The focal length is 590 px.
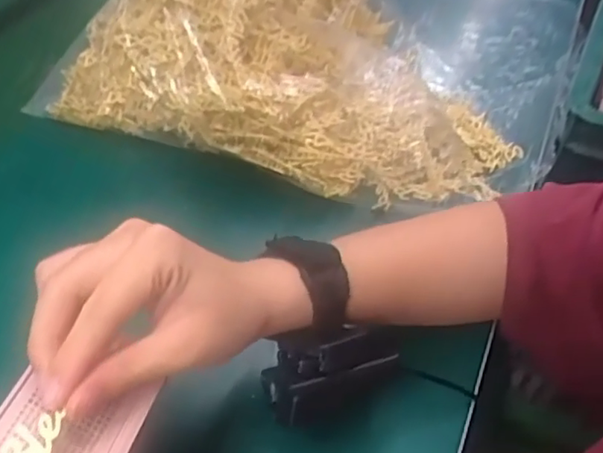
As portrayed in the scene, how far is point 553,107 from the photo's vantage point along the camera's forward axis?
564 millimetres

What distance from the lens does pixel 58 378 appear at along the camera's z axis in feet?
0.723

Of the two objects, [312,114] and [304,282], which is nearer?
[304,282]

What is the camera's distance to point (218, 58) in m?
0.469

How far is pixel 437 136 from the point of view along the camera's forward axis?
525 millimetres

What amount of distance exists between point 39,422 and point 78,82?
0.390 meters

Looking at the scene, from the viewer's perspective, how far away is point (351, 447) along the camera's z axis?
0.366 meters

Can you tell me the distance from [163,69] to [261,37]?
3.46 inches

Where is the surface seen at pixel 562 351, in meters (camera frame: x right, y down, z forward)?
(0.153, 0.074, 0.371)

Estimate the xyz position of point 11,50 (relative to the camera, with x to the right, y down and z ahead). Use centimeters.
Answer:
(-36.7, -22.3, 70.2)

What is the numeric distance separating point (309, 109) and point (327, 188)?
0.067 metres

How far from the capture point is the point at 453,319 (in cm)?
39.2

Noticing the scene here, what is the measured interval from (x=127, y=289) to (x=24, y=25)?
2.062ft

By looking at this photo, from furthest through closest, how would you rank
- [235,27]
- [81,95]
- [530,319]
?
[81,95], [235,27], [530,319]

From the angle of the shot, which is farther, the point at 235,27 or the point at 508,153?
the point at 508,153

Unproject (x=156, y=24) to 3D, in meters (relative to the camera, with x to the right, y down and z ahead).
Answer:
(-0.121, -0.169, 0.478)

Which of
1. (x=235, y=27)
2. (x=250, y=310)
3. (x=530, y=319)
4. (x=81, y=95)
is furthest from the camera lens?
(x=81, y=95)

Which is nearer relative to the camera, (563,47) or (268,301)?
(268,301)

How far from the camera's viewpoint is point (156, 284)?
0.237 m

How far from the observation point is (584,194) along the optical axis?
1.202ft

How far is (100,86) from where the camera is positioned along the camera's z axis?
0.508 metres

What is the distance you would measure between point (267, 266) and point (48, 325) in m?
0.116

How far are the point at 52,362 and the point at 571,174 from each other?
0.446 meters
